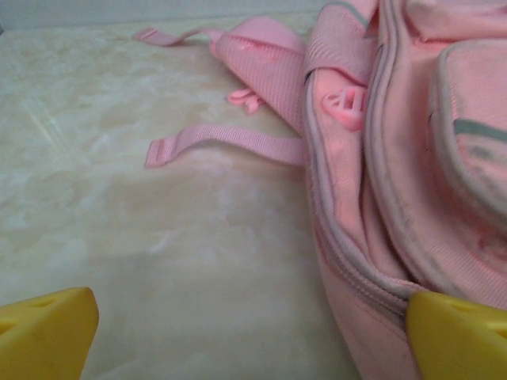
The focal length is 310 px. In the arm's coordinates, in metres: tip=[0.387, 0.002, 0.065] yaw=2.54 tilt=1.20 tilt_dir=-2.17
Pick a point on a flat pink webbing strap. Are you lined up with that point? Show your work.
Flat pink webbing strap: pixel (230, 141)
Spot straight below the gripper: (252, 356)
Gap right in the picture ≈ -0.013 m
Gap up in the picture ≈ 0.122 m
Picture right, in the arm's axes = (cos(yaw), sin(yaw)) = (cos(2.54), sin(2.54)) = (-0.824, 0.566)
Picture up, in the arm's axes = (-sin(yaw), cos(yaw)) = (-0.566, -0.824)
Move = gap right × picture right + gap up × picture up = -0.013 × (-0.824, 0.566) + 0.122 × (-0.566, -0.824) = (-0.058, -0.108) m
Goal = tip + move = (0.387, 0.002) + (-0.058, -0.108) = (0.329, -0.106) m
Length of the move = √((-0.058)² + (-0.108)²) = 0.123 m
Lined up (within 0.02 m)? 0.123 ≥ 0.02, so no
